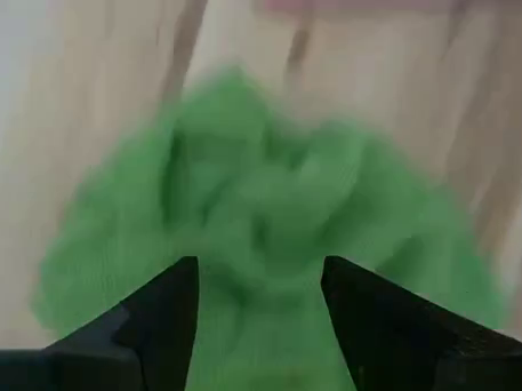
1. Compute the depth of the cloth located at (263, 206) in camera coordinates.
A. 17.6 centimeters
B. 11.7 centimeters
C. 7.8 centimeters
A. 17.6 centimeters
